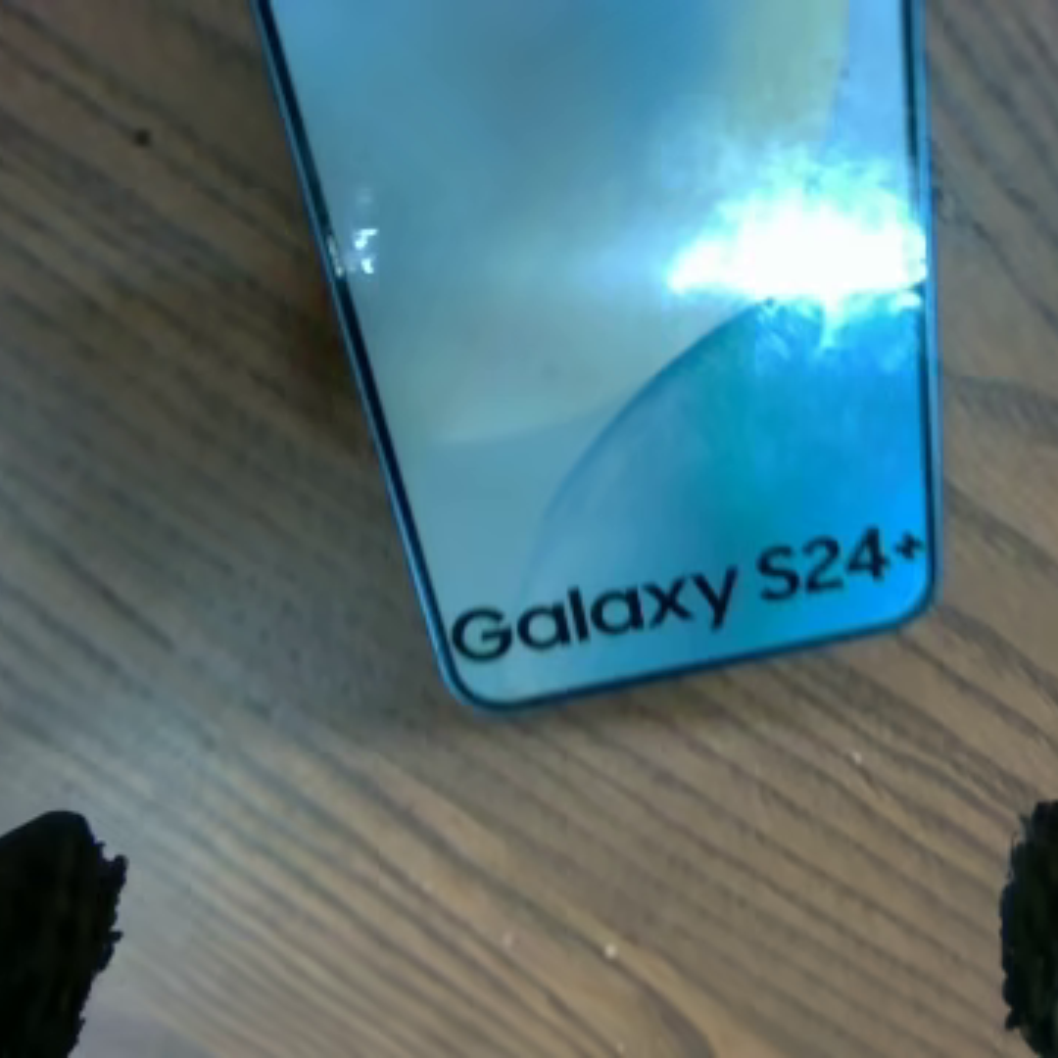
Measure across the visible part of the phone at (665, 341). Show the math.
Real span: about 7.5 cm
Opposite edges: (353, 357), (931, 328)
Span in the image = sqrt((931 - 353)^2 + (357 - 328)^2) = 579 px
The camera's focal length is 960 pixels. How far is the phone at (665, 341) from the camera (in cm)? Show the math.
Distance from the camera = focal length * real span / span in the image = 960 * 7.5 / 579 = 12.4 cm
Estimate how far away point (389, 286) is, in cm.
11.9
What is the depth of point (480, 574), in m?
0.135
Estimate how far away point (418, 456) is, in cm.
12.8
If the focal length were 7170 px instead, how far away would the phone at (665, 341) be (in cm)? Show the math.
Distance from the camera = focal length * real span / span in the image = 7170 * 7.5 / 579 = 92.9 cm
